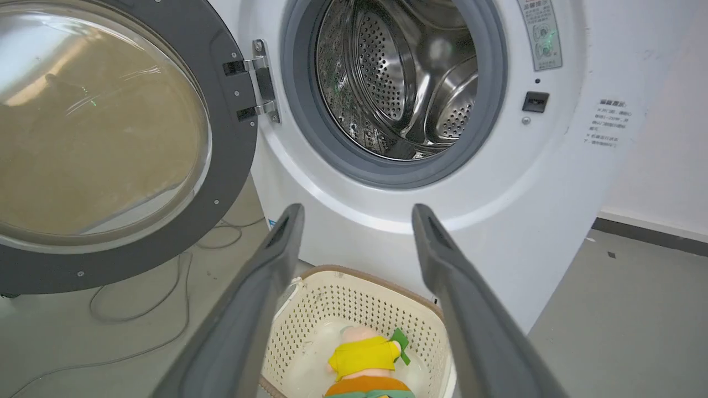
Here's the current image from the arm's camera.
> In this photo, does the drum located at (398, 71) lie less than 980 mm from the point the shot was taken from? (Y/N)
Y
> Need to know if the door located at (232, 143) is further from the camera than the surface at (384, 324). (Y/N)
N
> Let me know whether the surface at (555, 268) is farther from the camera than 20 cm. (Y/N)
Y
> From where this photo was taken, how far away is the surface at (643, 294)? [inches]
About 24.2 in from the camera.
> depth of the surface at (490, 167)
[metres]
Its depth is about 0.365 m.
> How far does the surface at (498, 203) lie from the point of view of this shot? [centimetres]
It's about 37.6 cm away.
